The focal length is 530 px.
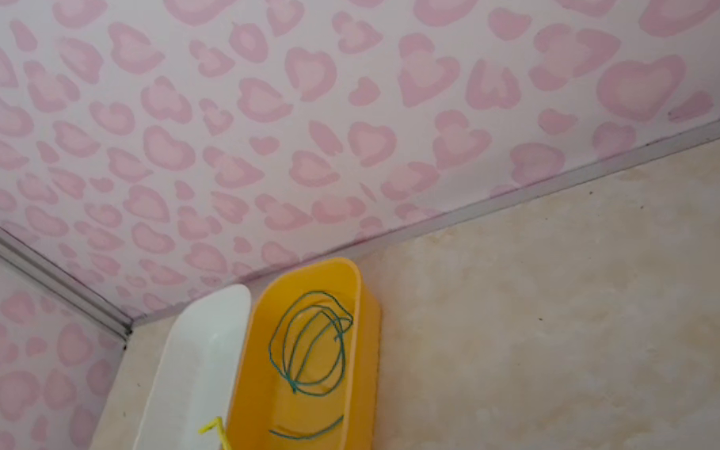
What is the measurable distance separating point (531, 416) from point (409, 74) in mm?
319

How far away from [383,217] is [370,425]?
25.8 cm

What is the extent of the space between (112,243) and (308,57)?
485 millimetres

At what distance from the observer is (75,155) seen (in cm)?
68.7

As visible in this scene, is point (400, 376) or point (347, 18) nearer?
point (347, 18)

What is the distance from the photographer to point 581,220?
0.566 m

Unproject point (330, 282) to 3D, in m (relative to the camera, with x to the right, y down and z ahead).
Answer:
(-0.040, 0.064, 0.656)

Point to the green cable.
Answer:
(309, 348)

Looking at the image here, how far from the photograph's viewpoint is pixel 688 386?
1.444 feet

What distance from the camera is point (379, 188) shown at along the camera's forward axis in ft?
2.219

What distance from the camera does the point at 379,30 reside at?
1.707 ft

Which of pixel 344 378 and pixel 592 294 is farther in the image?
pixel 344 378

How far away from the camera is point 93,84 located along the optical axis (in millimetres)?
596

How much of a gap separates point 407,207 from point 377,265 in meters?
0.080

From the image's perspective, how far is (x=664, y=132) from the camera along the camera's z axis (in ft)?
1.908

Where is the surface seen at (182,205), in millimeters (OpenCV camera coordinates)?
(-258, -26, 738)

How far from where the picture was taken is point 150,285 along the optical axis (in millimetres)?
900

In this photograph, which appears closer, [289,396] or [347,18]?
[347,18]
